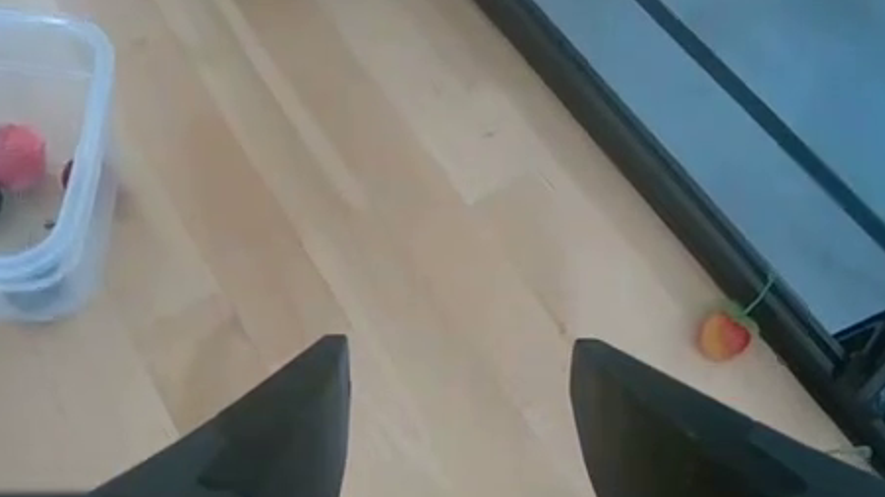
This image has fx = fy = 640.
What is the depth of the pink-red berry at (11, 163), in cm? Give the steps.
True size ≈ 3.0 cm
Opposite edges: (0, 183), (32, 129)
Size in the image = √((32 - 0)² + (183 - 129)²) = 63 px
Depth = focal length × true size / size in the image = 640 × 3.0 / 63 = 30.5 cm
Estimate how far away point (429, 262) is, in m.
0.337
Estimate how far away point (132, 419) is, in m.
0.278
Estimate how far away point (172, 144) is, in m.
0.341
